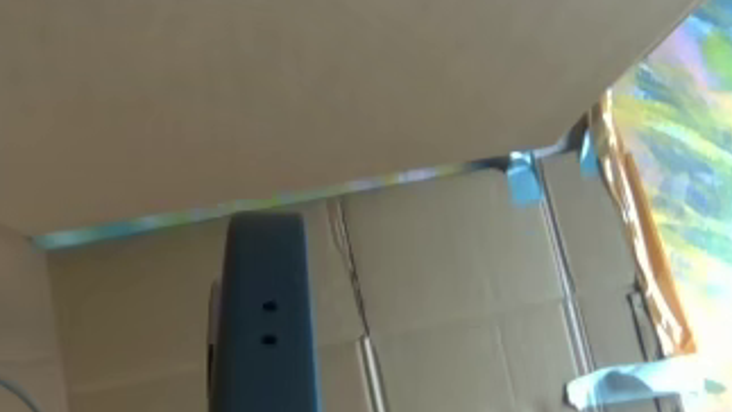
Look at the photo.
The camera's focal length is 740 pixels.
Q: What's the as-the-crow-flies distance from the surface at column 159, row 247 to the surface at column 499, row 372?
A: ~52.0 centimeters
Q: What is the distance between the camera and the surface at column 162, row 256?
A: About 105.1 centimeters from the camera.
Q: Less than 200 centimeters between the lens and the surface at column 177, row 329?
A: Yes.
